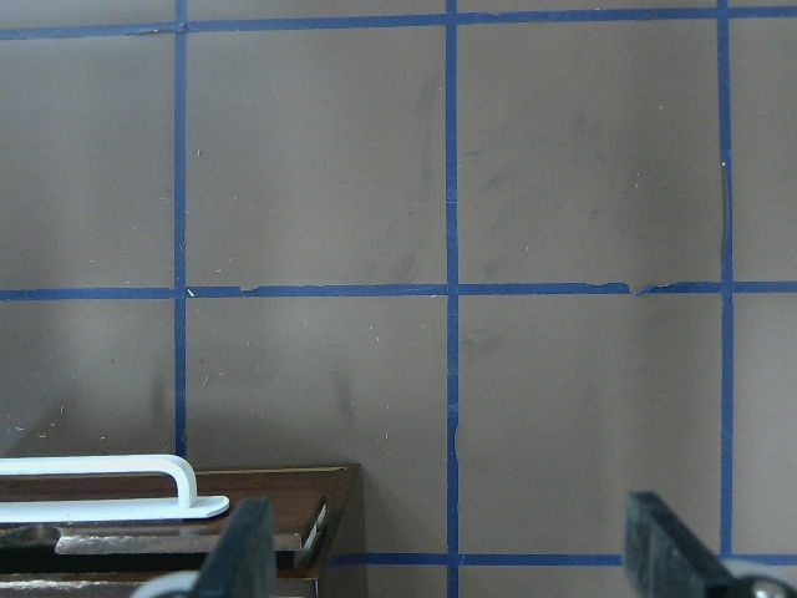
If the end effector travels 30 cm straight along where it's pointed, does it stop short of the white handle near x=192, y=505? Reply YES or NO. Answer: NO
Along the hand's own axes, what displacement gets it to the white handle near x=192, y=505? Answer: left: 16 cm, then down: 10 cm, then forward: 22 cm
